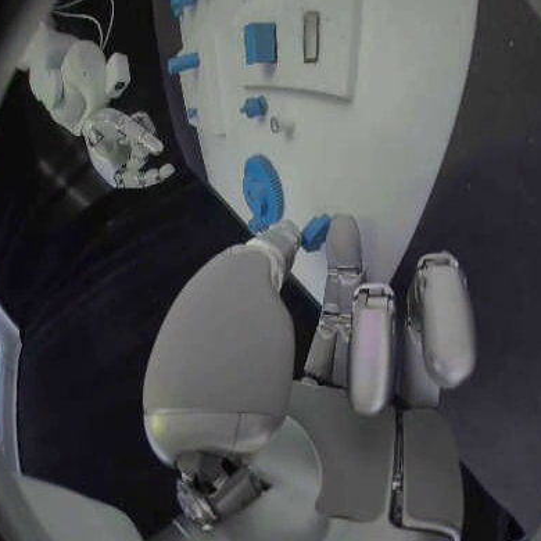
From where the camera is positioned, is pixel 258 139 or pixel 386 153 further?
pixel 258 139

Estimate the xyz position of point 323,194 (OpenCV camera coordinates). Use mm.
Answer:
(45, -53, 157)

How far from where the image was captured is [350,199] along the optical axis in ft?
0.44

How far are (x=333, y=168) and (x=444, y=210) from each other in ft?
0.28

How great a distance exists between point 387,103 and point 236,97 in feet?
0.57

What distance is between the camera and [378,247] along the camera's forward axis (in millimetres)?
132

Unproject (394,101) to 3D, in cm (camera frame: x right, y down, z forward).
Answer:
(6.6, -7.6, 7.5)

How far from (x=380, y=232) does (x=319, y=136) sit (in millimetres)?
76

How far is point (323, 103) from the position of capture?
113 mm

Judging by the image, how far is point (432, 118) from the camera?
0.203ft

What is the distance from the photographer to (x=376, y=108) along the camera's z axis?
0.09 m

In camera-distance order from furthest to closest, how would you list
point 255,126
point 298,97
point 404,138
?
point 255,126
point 298,97
point 404,138

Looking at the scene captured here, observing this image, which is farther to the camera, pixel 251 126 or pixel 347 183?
pixel 251 126

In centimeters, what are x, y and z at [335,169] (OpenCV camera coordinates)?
(4.9, -6.3, 13.5)

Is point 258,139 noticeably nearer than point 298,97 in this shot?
No

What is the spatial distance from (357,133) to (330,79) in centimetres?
3.4

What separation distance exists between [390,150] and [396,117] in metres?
0.02

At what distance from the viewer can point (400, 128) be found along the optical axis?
79 mm

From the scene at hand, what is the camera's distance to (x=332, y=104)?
10.8 cm

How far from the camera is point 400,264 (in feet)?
0.39

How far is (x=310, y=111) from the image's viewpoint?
0.412 feet

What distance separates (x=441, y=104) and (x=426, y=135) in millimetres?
17

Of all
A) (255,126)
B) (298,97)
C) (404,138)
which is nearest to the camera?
(404,138)
